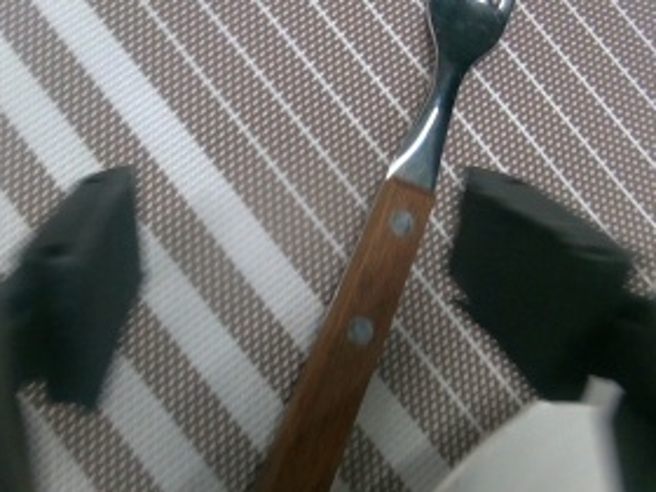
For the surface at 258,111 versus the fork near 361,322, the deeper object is the surface at 258,111.
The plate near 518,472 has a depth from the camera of 9.6 centimeters.
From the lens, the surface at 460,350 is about 13.6 centimeters away.
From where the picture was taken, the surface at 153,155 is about 12.4 centimeters away.
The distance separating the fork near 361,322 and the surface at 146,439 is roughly 5.7 centimeters.
